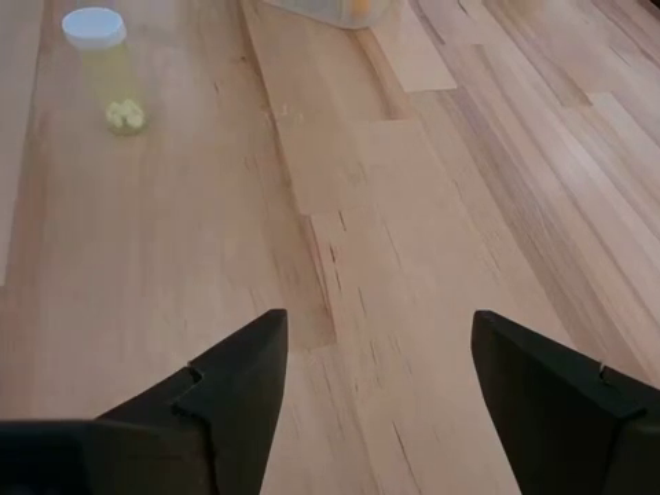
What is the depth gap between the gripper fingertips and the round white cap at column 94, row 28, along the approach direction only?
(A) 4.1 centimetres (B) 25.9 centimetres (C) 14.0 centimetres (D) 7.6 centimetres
(C) 14.0 centimetres
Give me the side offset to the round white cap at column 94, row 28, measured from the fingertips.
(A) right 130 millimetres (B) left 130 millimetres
(B) left 130 millimetres
